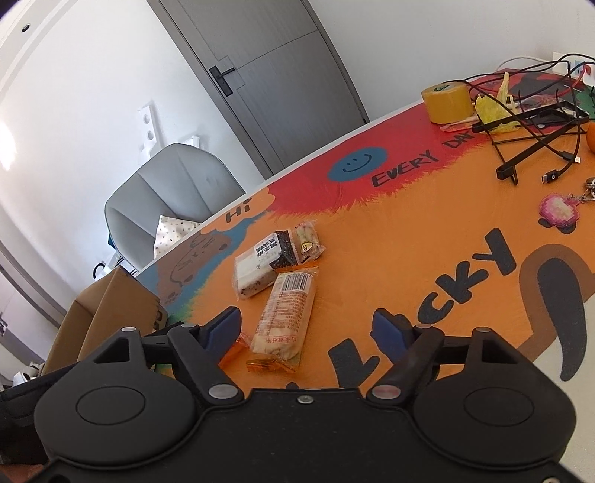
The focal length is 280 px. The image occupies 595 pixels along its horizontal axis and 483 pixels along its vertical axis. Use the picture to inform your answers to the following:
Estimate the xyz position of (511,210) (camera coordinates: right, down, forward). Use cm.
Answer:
(18.6, -3.1, 20.0)

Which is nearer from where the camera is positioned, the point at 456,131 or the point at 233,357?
the point at 233,357

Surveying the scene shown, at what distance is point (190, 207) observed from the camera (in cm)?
91.0

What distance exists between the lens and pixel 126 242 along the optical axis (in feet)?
2.466

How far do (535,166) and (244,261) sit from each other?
34.2 cm

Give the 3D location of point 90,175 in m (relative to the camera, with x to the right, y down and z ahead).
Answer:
(-1.608, -0.521, 1.569)

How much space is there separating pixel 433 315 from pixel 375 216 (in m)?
0.138

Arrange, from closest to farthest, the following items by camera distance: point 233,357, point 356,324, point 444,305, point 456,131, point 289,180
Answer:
point 444,305 → point 356,324 → point 233,357 → point 456,131 → point 289,180

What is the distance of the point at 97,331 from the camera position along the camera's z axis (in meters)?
0.218

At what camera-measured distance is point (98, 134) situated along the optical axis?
1434mm

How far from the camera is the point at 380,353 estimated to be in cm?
18.0

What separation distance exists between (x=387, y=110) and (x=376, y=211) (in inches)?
56.65

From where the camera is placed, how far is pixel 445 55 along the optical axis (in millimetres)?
694

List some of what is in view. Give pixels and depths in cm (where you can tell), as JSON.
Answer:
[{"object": "long orange-ended wrapped bar", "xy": [285, 316], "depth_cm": 21.5}, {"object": "clear-wrapped white cake", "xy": [275, 256]}]

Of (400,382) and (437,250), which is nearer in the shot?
(400,382)

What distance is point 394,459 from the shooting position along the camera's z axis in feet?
0.120

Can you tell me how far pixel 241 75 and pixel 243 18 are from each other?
414 millimetres

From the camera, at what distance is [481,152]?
276mm
